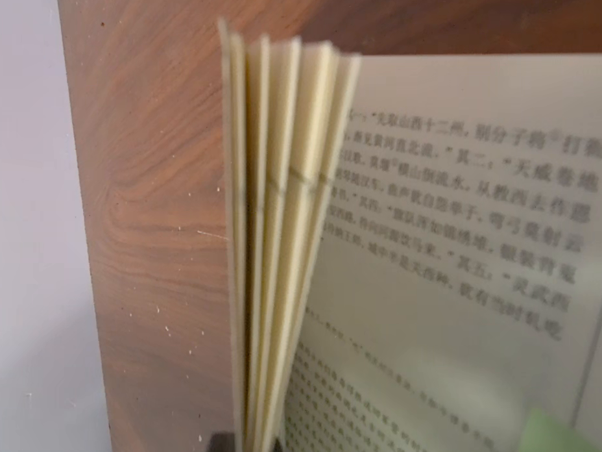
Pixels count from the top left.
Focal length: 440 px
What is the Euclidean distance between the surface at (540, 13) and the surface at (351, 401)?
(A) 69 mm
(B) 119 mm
B

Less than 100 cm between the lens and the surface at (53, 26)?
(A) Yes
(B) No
A

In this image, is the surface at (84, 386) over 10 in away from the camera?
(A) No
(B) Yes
B

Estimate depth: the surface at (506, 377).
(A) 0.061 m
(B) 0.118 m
B

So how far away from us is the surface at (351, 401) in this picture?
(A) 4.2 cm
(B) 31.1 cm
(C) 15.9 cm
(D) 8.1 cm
C

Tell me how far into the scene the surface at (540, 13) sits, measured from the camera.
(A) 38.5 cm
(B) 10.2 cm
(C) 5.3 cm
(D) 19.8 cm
B

